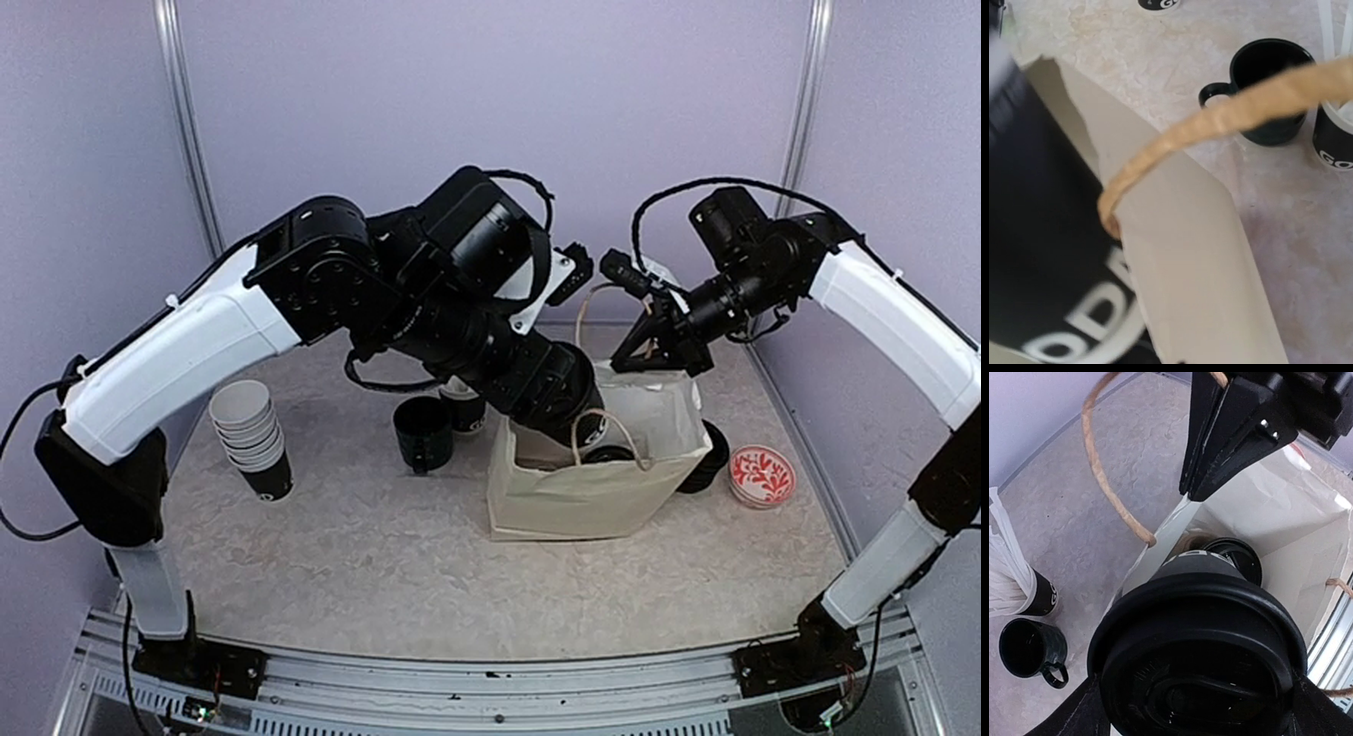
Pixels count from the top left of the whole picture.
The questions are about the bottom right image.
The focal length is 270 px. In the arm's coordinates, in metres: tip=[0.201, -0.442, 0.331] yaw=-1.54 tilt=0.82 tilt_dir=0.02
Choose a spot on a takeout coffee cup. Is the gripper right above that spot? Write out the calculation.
Takeout coffee cup: pixel (1197, 659)
Going straight down, the gripper lands at: (1194, 686)
Gap right in the image ~ 0.001 m
Gap up in the image ~ 0.012 m
Image right, in the arm's axes = (cos(yaw), sin(yaw)) = (cos(-1.54), sin(-1.54)) = (0.031, -1.000)
Image up, in the arm's axes = (-sin(yaw), cos(yaw)) = (1.000, 0.031)
Move = gap right * image right + gap up * image up = 0.001 * (0.031, -1.000) + 0.012 * (1.000, 0.031) = (0.012, -0.001) m
Target = tip + move = (0.201, -0.442) + (0.012, -0.001) = (0.213, -0.443) m
Distance to move = sqrt(0.012**2 + (-0.001)**2) = 0.012 m
Lined up (within 0.02 m)? 0.012 < 0.02, so yes
